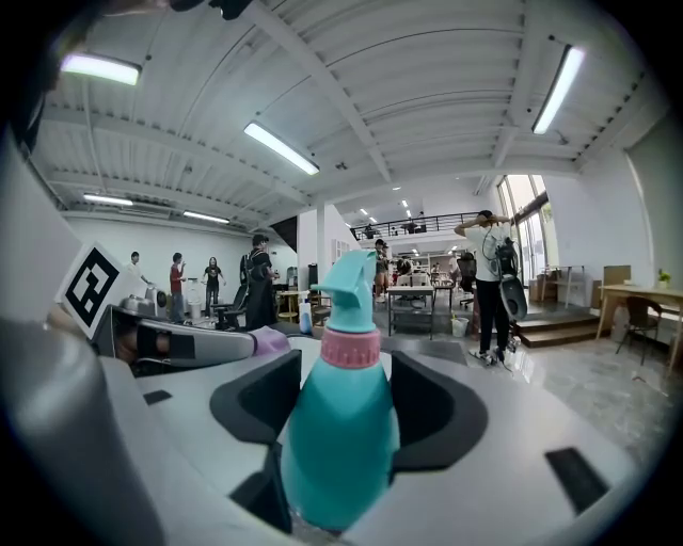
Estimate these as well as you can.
Operator: How far into the scene is the spot at [485, 319], counting from the camera?
Robot: 4.5 ft
Operator: How far into the scene is the spot at [446, 346], counting from the camera?
Robot: 1.5 ft
Operator: How far into the scene is the spot at [404, 170], counting from the camera?
Robot: 8.2 ft
